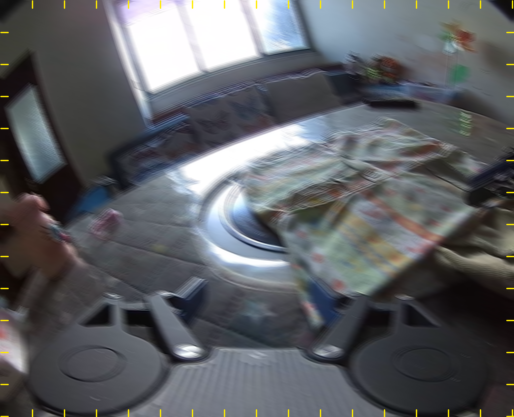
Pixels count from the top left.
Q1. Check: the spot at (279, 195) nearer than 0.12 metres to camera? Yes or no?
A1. No.

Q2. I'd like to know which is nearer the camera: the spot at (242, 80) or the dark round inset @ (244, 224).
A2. The dark round inset @ (244, 224).

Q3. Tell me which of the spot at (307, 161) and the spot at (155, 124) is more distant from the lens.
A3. The spot at (155, 124).

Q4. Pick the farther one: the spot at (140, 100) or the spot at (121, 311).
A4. The spot at (140, 100).

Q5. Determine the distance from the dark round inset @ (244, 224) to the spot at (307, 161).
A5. About 0.165 metres.

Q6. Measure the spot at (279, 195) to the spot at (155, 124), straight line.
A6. About 1.975 metres.

